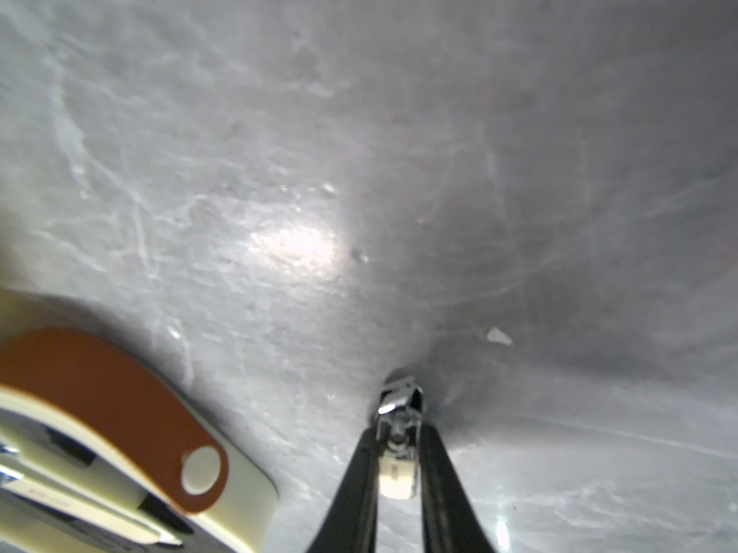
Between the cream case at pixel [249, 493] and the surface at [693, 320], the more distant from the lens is the cream case at pixel [249, 493].
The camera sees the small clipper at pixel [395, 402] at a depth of 8.3 centimeters.
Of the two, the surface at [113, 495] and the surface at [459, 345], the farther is the surface at [113, 495].
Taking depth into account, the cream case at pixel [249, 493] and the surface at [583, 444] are 10.7 centimeters apart.
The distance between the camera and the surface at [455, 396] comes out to 8.2 centimeters.
